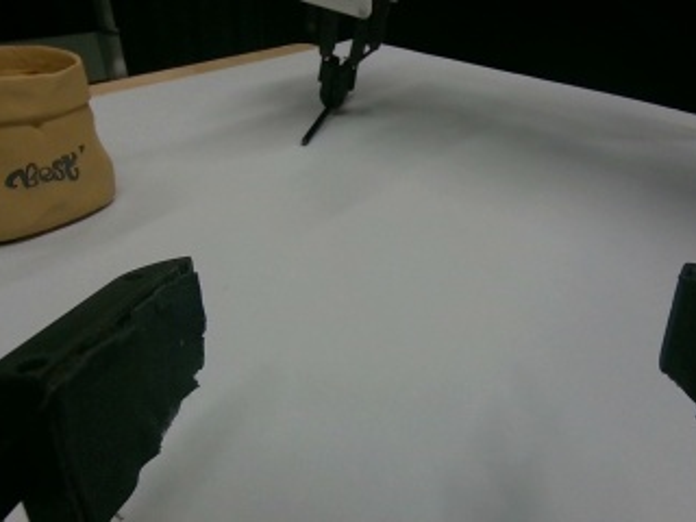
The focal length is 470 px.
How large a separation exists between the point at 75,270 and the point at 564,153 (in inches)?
14.53

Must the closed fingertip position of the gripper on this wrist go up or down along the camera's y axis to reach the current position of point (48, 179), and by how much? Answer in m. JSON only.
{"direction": "up", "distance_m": 0.048}

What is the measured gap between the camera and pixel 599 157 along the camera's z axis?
0.391 m

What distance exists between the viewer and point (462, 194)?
322 mm

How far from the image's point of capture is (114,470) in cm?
6.8

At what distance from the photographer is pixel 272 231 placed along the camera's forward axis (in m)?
0.273

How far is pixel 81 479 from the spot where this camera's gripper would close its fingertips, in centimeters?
7.5

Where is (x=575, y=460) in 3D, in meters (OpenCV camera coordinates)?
(0.081, 0.071, 0.160)

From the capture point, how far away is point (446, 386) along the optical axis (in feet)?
0.609

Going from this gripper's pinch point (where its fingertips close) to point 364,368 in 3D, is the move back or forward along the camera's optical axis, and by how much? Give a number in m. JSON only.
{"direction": "forward", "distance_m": 0.080}

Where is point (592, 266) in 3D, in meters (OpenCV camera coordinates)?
(0.139, 0.003, 0.257)

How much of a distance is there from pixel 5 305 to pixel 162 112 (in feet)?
0.824

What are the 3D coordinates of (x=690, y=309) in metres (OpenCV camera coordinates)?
(0.060, 0.009, 0.078)

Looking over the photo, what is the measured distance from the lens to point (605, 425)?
0.172 m

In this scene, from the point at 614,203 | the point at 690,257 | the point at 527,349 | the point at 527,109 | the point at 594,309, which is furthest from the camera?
the point at 527,109

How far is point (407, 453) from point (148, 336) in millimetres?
113

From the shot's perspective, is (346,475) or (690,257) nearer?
(346,475)

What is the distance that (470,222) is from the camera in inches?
11.47

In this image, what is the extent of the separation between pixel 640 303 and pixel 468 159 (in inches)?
7.15

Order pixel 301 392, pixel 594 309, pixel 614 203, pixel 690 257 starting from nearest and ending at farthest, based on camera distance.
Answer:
1. pixel 301 392
2. pixel 594 309
3. pixel 690 257
4. pixel 614 203

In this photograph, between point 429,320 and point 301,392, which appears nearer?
point 301,392

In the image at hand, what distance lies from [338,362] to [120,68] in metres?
1.822

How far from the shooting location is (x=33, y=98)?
0.230m

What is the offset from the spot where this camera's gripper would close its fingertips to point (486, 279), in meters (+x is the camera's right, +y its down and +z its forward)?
(0.054, 0.002, 0.132)

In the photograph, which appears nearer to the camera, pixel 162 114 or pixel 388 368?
pixel 388 368

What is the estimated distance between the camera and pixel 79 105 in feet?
0.823
